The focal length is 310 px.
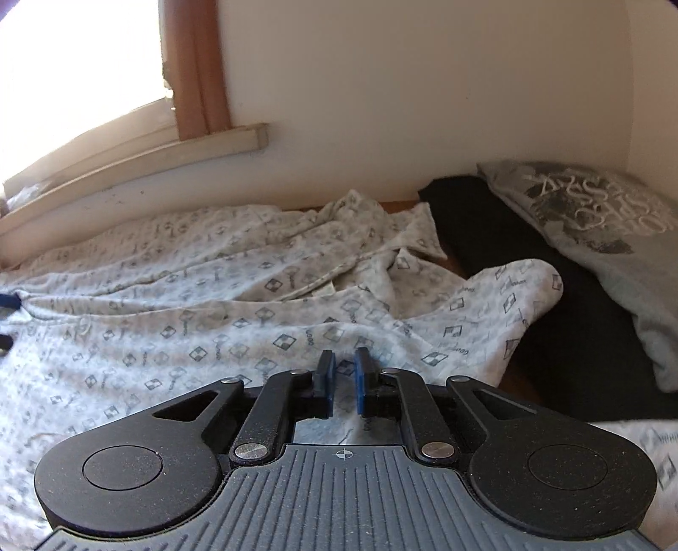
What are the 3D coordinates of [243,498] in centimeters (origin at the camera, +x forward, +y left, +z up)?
(4.5, 1.8, -3.8)

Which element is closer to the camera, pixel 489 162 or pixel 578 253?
pixel 578 253

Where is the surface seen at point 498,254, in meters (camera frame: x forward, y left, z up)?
(0.215, -0.113, 0.022)

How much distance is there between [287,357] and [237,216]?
0.699 ft

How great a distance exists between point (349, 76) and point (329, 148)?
7.6cm

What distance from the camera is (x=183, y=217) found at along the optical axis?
0.32 m

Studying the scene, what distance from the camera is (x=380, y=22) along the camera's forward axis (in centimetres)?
21.9

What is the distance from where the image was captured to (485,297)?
14.8 cm

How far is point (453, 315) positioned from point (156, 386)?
6.04 inches

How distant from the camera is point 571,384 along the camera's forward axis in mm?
116

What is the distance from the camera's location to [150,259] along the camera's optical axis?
0.900ft

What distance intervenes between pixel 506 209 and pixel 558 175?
0.335 ft

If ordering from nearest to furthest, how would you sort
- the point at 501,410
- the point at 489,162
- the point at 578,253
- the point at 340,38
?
the point at 501,410 < the point at 578,253 < the point at 340,38 < the point at 489,162

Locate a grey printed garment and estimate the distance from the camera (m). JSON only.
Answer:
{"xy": [593, 229], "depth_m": 0.201}

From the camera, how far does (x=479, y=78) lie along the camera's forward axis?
24.3 cm

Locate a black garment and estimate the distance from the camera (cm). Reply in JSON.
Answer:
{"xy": [580, 332], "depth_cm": 13.5}

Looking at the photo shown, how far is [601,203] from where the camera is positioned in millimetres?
222

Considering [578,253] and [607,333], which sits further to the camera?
[578,253]

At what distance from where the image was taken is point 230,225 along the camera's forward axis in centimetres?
29.8
